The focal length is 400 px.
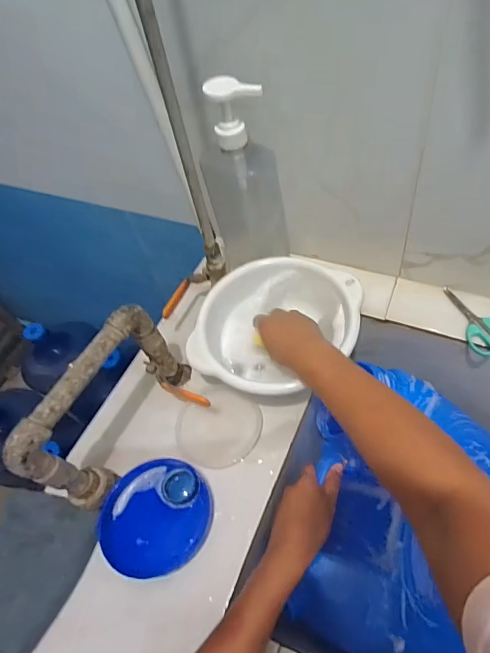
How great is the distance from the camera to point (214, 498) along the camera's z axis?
47.8 cm

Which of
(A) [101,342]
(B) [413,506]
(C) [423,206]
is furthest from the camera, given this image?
(C) [423,206]

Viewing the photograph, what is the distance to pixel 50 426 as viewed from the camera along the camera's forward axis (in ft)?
1.32

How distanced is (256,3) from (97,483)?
0.55 metres

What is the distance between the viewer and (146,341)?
494 mm

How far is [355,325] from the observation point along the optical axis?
0.49m

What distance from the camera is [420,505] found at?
273mm

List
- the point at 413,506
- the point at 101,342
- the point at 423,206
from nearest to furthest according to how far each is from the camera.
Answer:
the point at 413,506
the point at 101,342
the point at 423,206

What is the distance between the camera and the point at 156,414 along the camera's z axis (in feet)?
1.84

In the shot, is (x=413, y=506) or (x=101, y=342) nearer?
(x=413, y=506)

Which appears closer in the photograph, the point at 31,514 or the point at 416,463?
the point at 416,463

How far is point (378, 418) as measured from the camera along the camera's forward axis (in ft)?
1.07

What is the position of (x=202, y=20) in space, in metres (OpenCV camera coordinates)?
(-0.040, -0.331, 0.461)

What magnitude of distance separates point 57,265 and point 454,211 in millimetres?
1245

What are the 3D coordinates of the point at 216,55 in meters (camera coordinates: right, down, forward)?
(-0.026, -0.309, 0.481)

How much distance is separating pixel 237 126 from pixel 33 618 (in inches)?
22.81

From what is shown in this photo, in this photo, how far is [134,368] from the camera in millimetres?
611

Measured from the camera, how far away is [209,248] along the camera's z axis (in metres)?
0.56

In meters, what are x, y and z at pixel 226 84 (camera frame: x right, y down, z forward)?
(-0.014, -0.257, 0.446)

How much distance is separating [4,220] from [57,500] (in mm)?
1098

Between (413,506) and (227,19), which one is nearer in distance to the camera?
(413,506)

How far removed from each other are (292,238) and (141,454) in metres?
0.39

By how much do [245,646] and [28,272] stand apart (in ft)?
4.82
